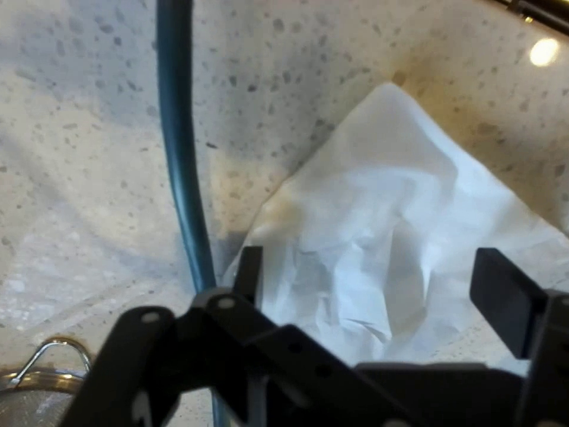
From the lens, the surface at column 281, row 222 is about 15.9 centimetres away.
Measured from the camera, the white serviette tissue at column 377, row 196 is 15.3 centimetres away.
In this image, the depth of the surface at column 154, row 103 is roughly 13.7 centimetres.
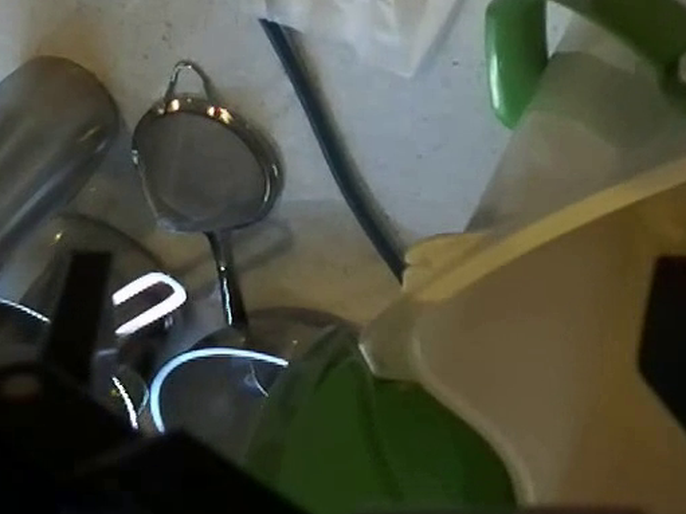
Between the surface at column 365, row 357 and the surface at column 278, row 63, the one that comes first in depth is the surface at column 365, row 357.
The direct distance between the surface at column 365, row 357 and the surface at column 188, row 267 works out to 40.0 centimetres.
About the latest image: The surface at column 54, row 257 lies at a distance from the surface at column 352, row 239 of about 22.1 centimetres.
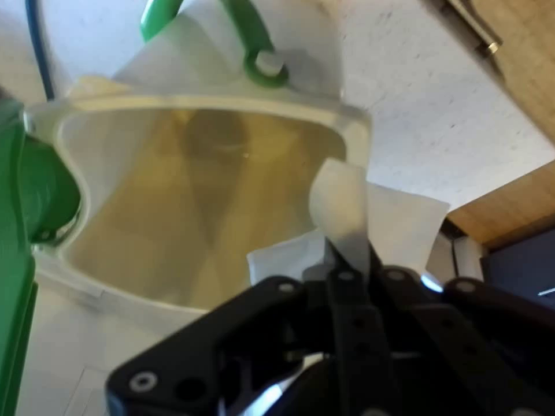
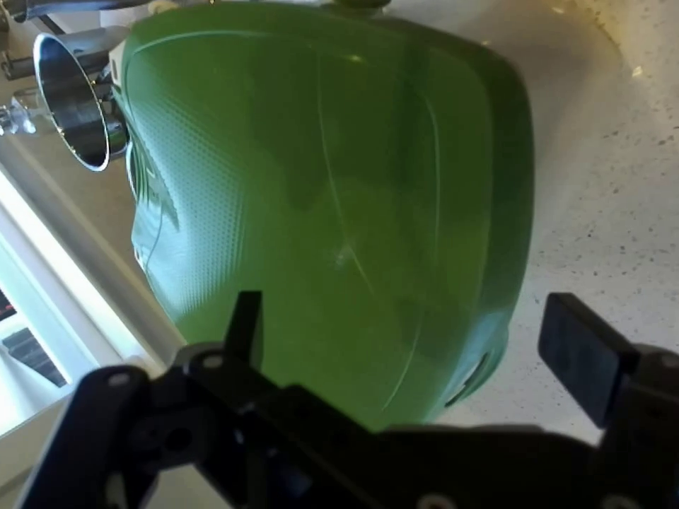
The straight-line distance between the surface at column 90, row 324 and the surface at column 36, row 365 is 10.1 centimetres.
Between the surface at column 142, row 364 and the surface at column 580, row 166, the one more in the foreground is the surface at column 580, row 166.
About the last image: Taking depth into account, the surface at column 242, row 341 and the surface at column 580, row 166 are 31.9 centimetres apart.
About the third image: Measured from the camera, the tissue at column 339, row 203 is 15.6 centimetres away.
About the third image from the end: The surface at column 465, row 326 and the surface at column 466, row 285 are 2.2 centimetres apart.
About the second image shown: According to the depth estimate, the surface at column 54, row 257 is 69.5 centimetres from the camera.
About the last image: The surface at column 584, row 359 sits 14.1 centimetres from the camera.
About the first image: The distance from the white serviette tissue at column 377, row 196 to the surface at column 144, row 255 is 9.5 centimetres.
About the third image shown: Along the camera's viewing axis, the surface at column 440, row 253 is 183.2 centimetres out.
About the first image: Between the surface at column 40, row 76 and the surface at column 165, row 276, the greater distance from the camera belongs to the surface at column 165, row 276.
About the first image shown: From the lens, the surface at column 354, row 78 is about 13.6 centimetres away.
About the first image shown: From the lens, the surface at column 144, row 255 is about 17.5 centimetres away.
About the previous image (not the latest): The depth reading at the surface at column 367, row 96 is 45.3 centimetres.
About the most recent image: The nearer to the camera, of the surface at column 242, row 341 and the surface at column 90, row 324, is the surface at column 242, row 341.
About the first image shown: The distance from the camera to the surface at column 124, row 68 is 13.1 centimetres.
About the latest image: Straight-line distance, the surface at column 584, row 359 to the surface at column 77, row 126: 70.8 centimetres.
